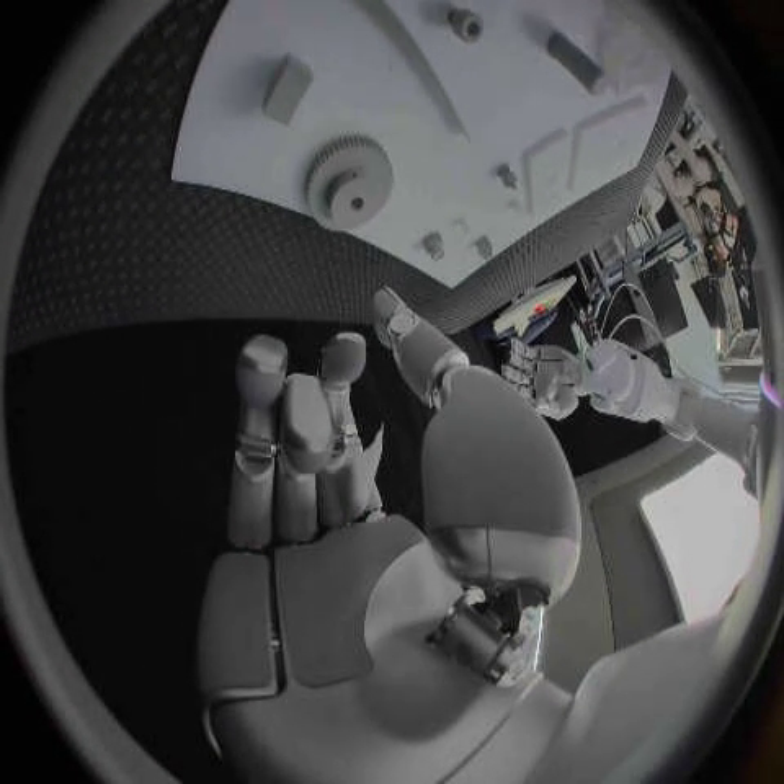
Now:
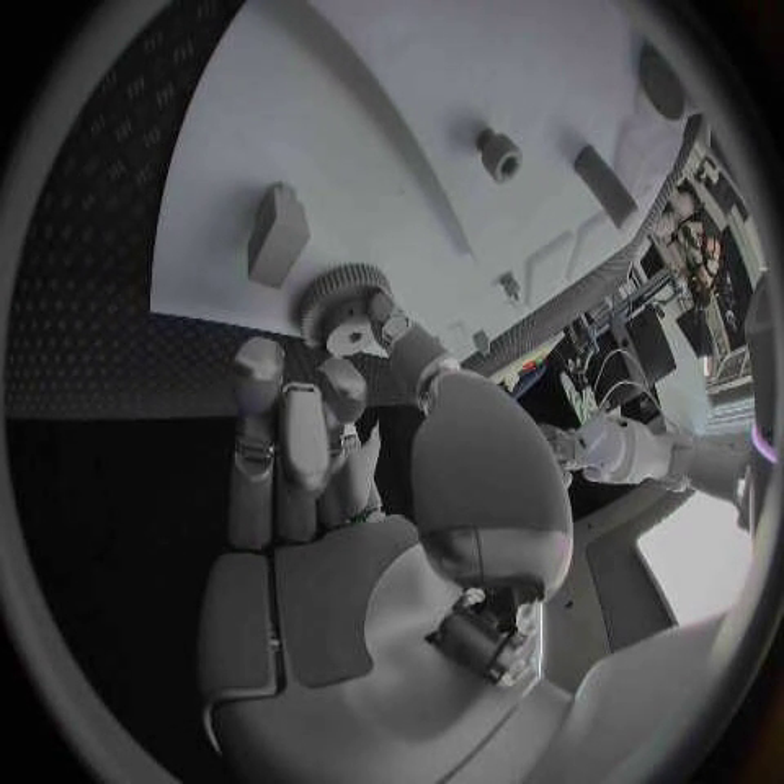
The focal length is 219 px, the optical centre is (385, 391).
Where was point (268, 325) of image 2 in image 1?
[278, 198]
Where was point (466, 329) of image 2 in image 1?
[468, 228]
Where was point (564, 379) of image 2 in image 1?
[575, 330]
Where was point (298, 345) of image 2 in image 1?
[303, 225]
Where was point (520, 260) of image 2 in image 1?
[516, 153]
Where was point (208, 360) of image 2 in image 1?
[218, 241]
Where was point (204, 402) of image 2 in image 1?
[213, 298]
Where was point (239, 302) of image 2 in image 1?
[250, 170]
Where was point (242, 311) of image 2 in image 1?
[252, 180]
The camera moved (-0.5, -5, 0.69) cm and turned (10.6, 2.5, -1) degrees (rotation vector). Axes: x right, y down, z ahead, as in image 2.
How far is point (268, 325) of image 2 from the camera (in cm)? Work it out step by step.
In image 1: (278, 198)
Lens distortion: too large to triangulate
Depth ≈ 12.2 cm
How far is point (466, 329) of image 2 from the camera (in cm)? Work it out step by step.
In image 1: (468, 228)
Lens distortion: too large to triangulate
Depth ≈ 24.2 cm
